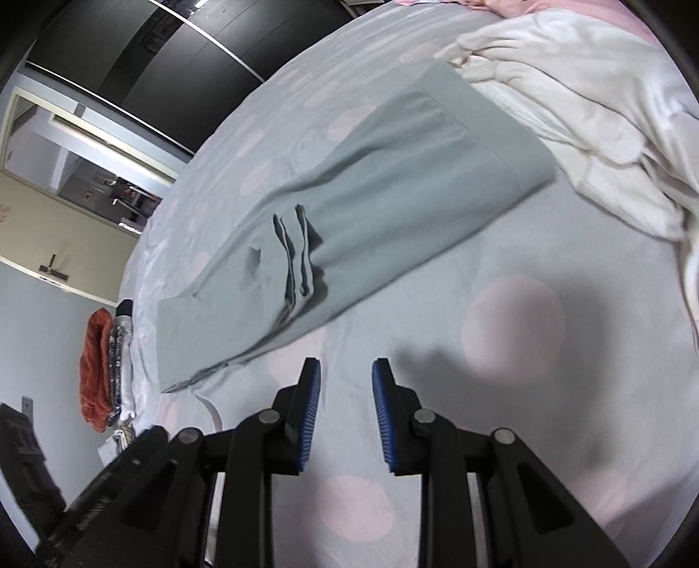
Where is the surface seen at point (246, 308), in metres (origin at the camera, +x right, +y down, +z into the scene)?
(-0.099, 0.013, 0.255)

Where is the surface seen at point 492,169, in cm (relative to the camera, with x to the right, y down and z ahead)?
(11.1, -9.5, 16.6)

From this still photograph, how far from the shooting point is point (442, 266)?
0.174 meters

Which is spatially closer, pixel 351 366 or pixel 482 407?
pixel 482 407

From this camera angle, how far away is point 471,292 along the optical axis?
158 mm

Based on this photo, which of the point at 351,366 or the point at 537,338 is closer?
the point at 537,338

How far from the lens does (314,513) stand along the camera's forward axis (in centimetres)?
17.0

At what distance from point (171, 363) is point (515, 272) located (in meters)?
0.409

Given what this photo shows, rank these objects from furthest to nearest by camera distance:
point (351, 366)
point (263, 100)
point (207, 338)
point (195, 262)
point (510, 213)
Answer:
1. point (263, 100)
2. point (195, 262)
3. point (207, 338)
4. point (351, 366)
5. point (510, 213)

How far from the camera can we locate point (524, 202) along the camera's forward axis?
0.488 ft

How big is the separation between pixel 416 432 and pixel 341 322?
5.45 inches

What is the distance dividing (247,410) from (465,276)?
231 millimetres

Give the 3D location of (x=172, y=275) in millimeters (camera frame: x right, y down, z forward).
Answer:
(-349, -41, 463)

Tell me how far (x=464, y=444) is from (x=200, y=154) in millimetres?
930

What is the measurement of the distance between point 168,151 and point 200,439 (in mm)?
2179

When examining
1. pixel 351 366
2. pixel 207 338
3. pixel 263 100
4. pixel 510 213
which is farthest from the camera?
pixel 263 100

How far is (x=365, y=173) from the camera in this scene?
235mm

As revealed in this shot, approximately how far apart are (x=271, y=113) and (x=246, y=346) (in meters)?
0.472

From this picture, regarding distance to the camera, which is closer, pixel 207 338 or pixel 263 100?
pixel 207 338

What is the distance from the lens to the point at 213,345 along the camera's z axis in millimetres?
273

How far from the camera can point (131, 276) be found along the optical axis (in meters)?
0.792

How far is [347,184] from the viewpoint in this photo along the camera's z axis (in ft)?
0.803

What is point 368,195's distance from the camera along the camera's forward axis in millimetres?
227
